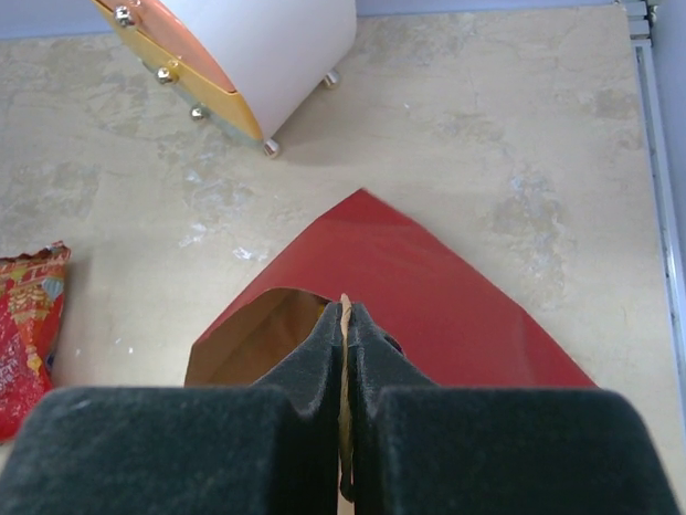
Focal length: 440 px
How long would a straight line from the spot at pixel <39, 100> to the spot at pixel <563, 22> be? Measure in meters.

approx. 0.754 meters

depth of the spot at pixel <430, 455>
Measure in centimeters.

approx. 3.1 centimeters

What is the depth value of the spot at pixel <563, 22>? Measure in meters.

approx. 0.568 meters

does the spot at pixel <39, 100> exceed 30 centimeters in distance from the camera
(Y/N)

Y

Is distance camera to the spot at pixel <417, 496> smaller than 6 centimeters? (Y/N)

Y

